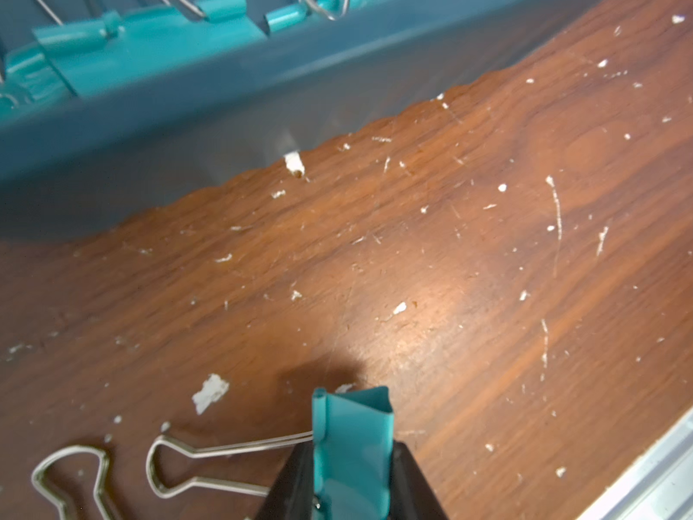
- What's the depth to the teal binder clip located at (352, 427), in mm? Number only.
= 84
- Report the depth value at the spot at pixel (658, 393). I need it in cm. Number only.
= 14.5
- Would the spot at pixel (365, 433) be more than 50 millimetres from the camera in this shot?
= yes
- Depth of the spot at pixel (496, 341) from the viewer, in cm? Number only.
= 12.4
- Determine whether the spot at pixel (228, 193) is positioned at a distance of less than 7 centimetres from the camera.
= no
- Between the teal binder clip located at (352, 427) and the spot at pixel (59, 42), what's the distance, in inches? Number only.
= 4.7
